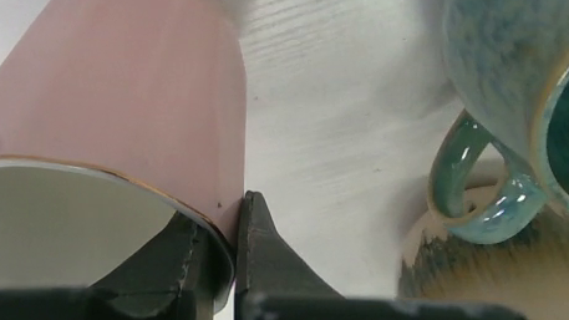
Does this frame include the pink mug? Yes
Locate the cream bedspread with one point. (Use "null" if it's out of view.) null
